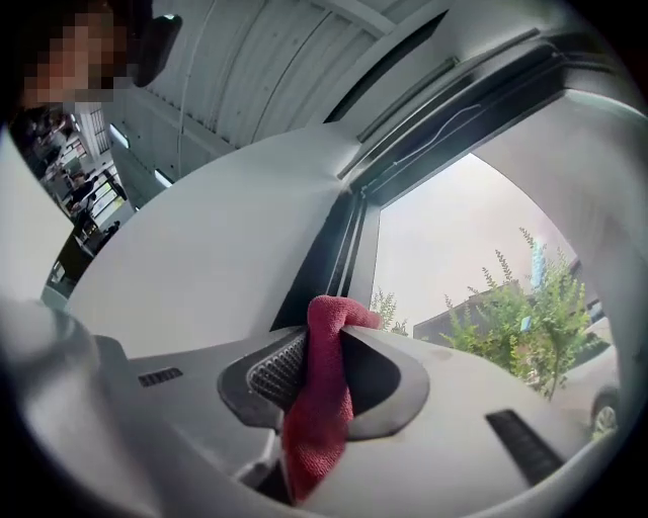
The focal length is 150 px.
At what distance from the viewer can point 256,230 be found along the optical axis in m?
0.224

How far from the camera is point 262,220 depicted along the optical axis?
23.7 centimetres

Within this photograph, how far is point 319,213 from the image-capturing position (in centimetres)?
33.2

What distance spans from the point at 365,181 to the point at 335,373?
41.6 cm

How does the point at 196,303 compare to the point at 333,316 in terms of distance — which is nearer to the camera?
the point at 333,316

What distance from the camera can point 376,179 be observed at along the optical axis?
0.359 meters

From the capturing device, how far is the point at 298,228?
0.917 ft

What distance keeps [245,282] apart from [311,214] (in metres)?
0.191

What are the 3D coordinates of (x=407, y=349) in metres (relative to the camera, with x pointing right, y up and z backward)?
(0.044, -0.052, -0.070)

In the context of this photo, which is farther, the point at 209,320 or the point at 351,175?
the point at 351,175

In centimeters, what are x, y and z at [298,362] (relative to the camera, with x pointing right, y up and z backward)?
(-2.0, -7.4, -8.9)

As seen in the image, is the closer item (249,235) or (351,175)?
(249,235)

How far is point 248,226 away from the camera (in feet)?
0.712

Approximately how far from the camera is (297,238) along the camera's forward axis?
0.886ft

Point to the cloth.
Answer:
(319, 406)

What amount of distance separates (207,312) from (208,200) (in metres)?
0.157

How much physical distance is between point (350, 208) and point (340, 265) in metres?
0.163

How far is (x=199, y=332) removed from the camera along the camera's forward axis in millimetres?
130
